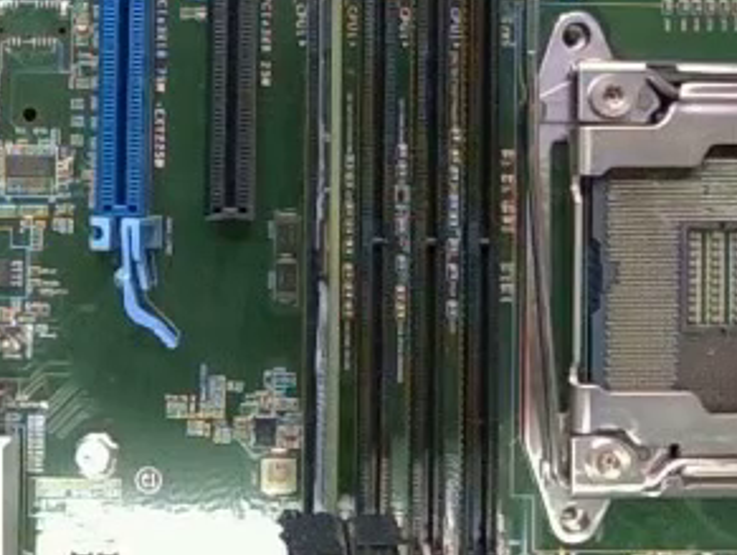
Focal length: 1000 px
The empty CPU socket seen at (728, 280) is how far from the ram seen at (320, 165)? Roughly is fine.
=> Estimated: 8 cm.
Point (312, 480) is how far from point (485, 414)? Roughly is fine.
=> Estimated: 4 cm.
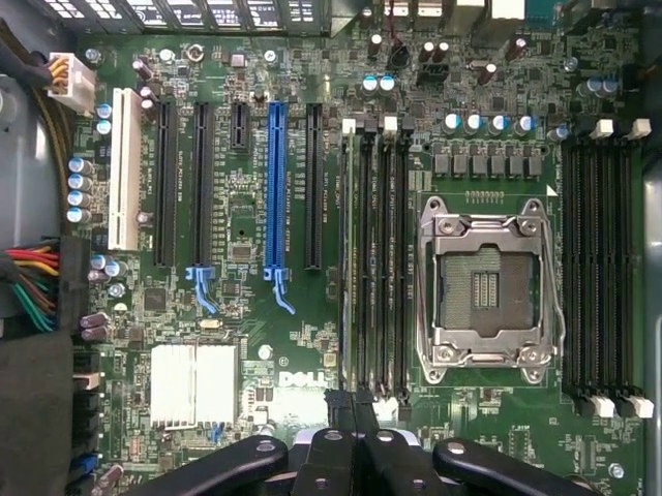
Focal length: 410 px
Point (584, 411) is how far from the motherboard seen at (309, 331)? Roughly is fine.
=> Estimated: 15 cm.
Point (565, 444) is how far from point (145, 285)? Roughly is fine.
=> Estimated: 25 cm.
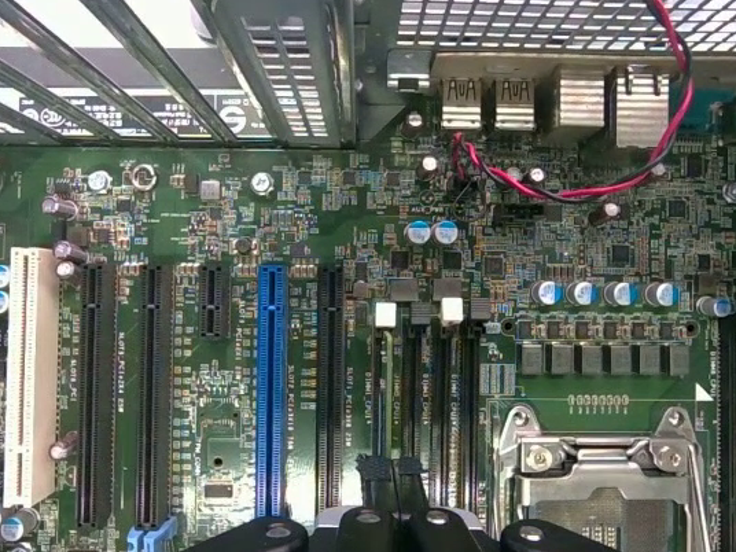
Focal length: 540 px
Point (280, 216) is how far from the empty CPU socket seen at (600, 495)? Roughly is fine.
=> Estimated: 15 cm.
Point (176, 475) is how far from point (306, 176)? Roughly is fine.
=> Estimated: 12 cm.
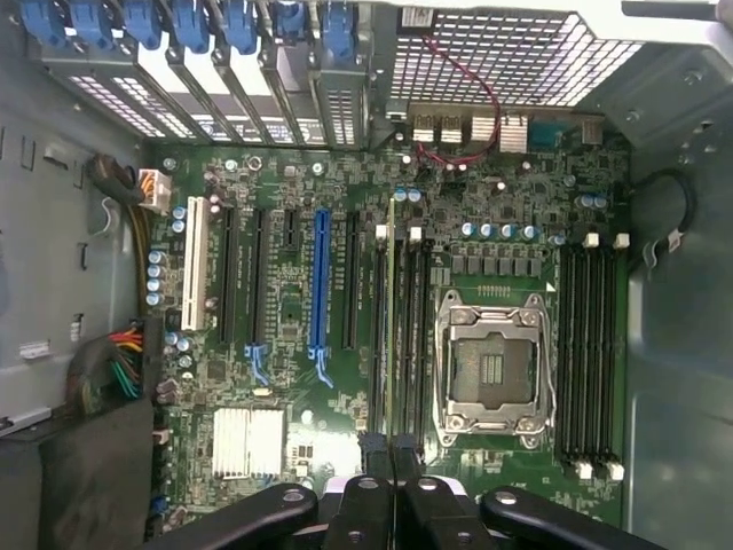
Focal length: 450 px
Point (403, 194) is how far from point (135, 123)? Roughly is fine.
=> Estimated: 17 cm.
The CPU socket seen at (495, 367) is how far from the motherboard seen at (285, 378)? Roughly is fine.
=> Estimated: 14 cm.
